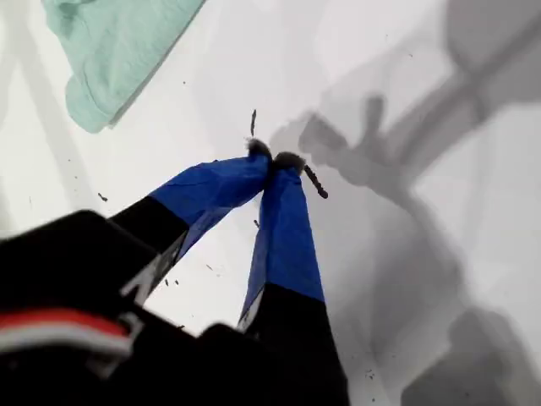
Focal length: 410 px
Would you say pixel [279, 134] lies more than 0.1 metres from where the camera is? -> yep
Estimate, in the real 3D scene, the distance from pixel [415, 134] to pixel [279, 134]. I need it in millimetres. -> approx 59 millimetres
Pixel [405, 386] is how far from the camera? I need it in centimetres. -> About 17.2 centimetres.
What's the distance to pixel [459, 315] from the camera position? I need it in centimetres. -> 15.3 centimetres, roughly.
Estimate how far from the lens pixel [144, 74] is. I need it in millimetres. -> Somewhere near 223 millimetres.
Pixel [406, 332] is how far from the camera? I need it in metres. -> It's about 0.167 metres away.
